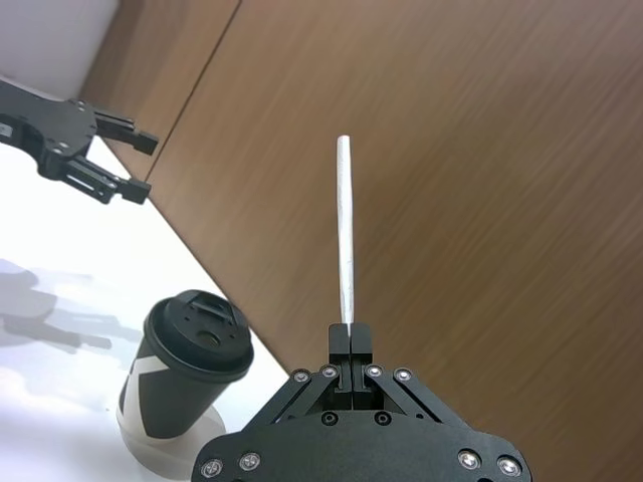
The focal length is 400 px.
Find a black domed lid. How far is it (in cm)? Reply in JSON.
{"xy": [197, 331], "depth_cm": 29.1}
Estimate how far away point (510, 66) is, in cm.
39.0
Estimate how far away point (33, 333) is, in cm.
33.6
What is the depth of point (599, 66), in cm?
35.0
